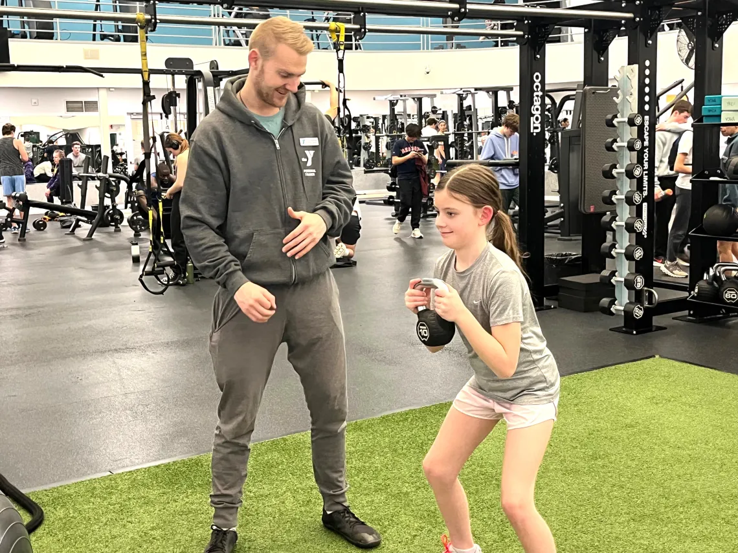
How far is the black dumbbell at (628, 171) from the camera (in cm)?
525.8
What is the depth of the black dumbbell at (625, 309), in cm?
546.7
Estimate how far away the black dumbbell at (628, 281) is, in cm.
540.2
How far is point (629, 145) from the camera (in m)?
5.27
